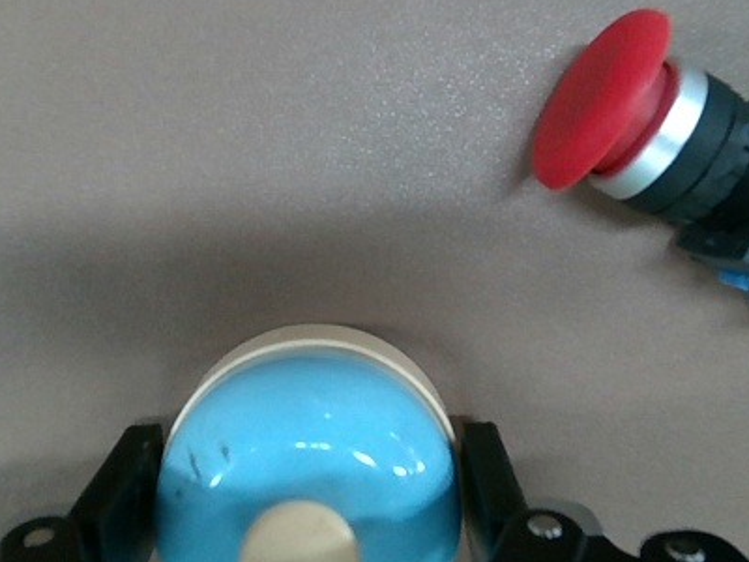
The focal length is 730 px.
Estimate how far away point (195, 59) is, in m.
0.156
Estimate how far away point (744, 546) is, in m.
0.156
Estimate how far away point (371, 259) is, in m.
0.156
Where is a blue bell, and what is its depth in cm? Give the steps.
Location: (308, 488)
Edge pixels: (160, 480), (457, 480)
Apparent size = 457 - 160 = 297 px
Actual size ≈ 5.5 cm
Depth = focal length · actual size / apparent size = 730 · 5.5 / 297 = 13.5 cm
